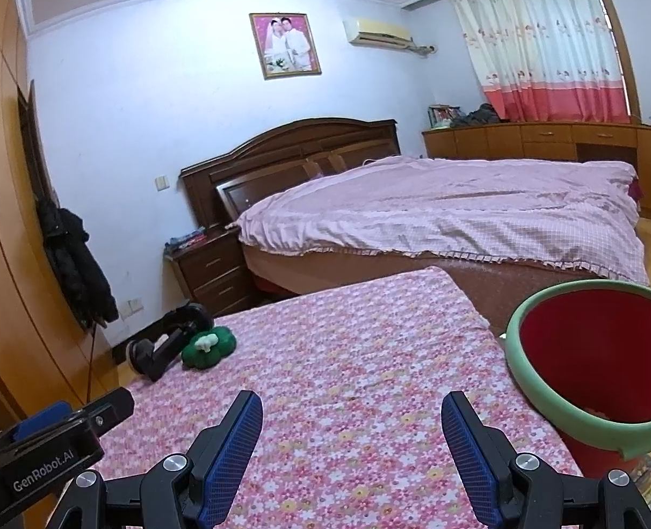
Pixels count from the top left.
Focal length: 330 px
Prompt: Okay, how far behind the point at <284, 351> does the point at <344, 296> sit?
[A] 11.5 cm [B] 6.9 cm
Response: A

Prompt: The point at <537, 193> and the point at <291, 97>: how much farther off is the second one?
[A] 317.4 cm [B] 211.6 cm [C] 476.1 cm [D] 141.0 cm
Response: D

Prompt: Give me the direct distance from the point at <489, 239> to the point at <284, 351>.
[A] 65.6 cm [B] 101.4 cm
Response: A

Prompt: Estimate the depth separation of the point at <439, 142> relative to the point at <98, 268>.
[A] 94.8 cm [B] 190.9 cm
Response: B

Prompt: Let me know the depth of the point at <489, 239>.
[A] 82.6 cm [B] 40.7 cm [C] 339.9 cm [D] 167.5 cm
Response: A

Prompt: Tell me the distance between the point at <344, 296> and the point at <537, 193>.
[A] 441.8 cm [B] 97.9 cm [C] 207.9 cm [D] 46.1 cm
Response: B

